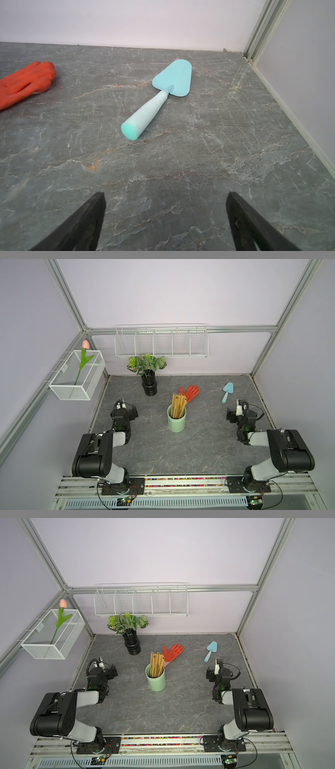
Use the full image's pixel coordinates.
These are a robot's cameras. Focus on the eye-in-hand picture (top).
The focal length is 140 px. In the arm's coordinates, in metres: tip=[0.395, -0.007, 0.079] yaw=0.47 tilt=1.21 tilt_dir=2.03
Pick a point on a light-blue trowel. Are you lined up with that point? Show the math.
Light-blue trowel: pixel (165, 92)
Where the gripper would land if lowered vertically: (162, 221)
Error right in the image ~ 0.001 m
Error up in the image ~ 0.174 m
Image right, in the arm's axes = (cos(yaw), sin(yaw)) = (cos(0.47), sin(0.47)) = (0.892, 0.453)
Image up, in the arm's axes = (-sin(yaw), cos(yaw)) = (-0.453, 0.892)
Move = error right * image right + error up * image up = 0.001 * (0.892, 0.453) + 0.174 * (-0.453, 0.892) = (-0.078, 0.156) m
Target = tip + move = (0.395, -0.007) + (-0.078, 0.156) = (0.317, 0.149) m
Distance to move = sqrt((-0.078)**2 + 0.156**2) = 0.174 m
Lined up (within 0.02 m)? 0.174 >= 0.02, so no
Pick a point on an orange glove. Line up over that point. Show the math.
Orange glove: pixel (5, 90)
Where the gripper would land if lowered vertically: (162, 221)
Error right in the image ~ -0.261 m
Error up in the image ~ 0.160 m
Image right, in the arm's axes = (cos(yaw), sin(yaw)) = (cos(0.47), sin(0.47)) = (0.892, 0.453)
Image up, in the arm's axes = (-sin(yaw), cos(yaw)) = (-0.453, 0.892)
Move = error right * image right + error up * image up = -0.261 * (0.892, 0.453) + 0.160 * (-0.453, 0.892) = (-0.305, 0.024) m
Target = tip + move = (0.395, -0.007) + (-0.305, 0.024) = (0.090, 0.017) m
Distance to move = sqrt((-0.305)**2 + 0.024**2) = 0.306 m
Already lined up (within 0.02 m)? 0.306 >= 0.02, so no
